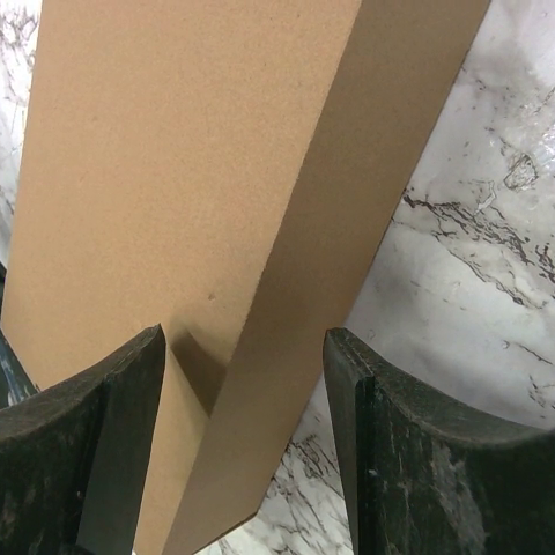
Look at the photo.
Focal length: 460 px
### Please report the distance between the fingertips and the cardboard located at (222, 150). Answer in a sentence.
The cardboard located at (222, 150) sits 58 mm from the gripper's fingertips.

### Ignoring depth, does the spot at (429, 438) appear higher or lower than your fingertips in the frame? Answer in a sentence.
The spot at (429, 438) is lower in the frame.

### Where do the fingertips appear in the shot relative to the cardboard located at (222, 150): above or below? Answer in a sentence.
In the shot, the fingertips are below the cardboard located at (222, 150).

